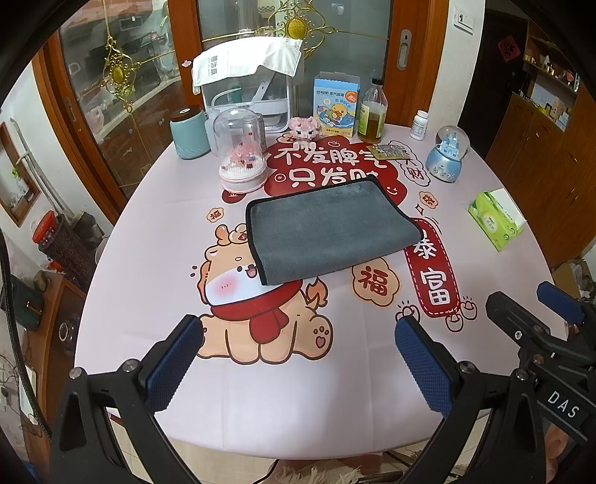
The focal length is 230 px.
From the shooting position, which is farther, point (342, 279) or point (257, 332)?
point (342, 279)

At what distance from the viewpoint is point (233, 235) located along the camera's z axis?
0.408 m

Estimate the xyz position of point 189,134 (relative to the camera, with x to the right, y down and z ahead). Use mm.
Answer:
(-284, -310, 500)

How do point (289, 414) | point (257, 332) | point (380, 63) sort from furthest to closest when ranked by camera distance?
point (380, 63), point (257, 332), point (289, 414)

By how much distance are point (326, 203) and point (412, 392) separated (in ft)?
1.198

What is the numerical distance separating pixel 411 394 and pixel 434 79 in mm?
908

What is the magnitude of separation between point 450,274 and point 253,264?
0.357 meters

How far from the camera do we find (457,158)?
45.1 centimetres

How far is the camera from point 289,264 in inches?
13.47

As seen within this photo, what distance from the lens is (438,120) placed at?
658 mm

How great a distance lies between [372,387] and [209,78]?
2.419ft

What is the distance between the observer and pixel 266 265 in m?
0.332

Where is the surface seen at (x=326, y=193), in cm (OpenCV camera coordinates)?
(6.0, -12.0, 45.3)

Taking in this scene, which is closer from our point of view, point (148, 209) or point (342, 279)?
point (342, 279)

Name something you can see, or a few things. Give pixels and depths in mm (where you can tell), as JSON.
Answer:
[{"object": "towel", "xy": [327, 232], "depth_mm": 396}, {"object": "domed jar", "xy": [242, 156], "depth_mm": 429}, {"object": "tissue pack", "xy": [497, 219]}, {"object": "bottle", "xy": [372, 112], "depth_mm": 509}, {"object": "snow globe", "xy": [447, 155], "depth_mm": 455}, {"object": "box", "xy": [335, 106], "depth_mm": 541}]

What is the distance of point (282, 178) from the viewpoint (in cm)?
49.7

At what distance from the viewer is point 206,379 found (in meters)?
0.269

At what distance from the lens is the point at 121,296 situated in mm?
334
